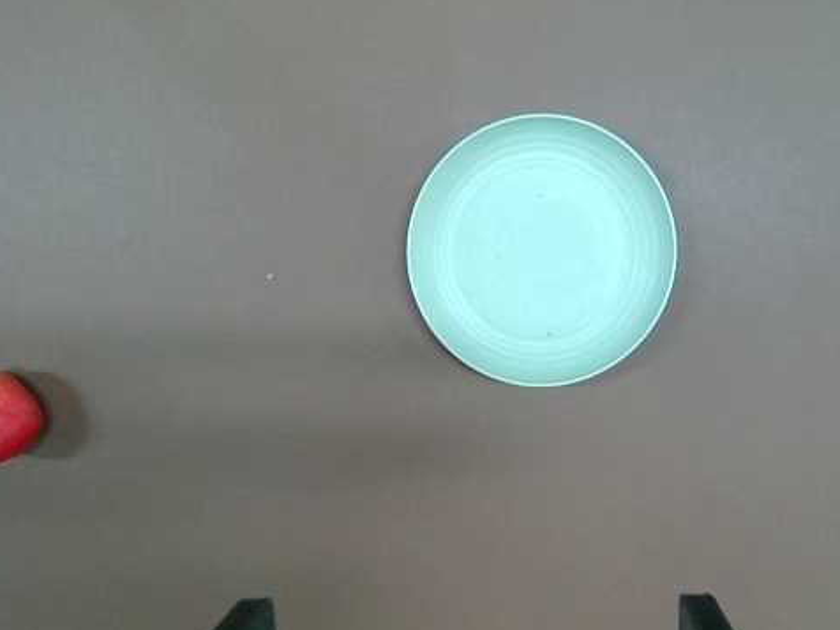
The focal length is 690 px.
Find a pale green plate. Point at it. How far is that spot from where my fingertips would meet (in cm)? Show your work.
Where the fingertips would meet: at (478, 609), depth ≈ 16.4 cm
Pale green plate: at (540, 226), depth ≈ 58.6 cm
Ahead = object depth − fingertip depth = 58.6 − 16.4 = 42.2 cm
Right of the fingertips ≈ 2.6 cm
Down from the fingertips ≈ -17.5 cm
Distance = √(ahead² + right² + down²) = √(42.2² + 2.6² + (-17.5)²) = 45.8 cm
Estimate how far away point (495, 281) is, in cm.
59.3
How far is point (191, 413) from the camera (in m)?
0.619
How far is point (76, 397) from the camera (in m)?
0.617
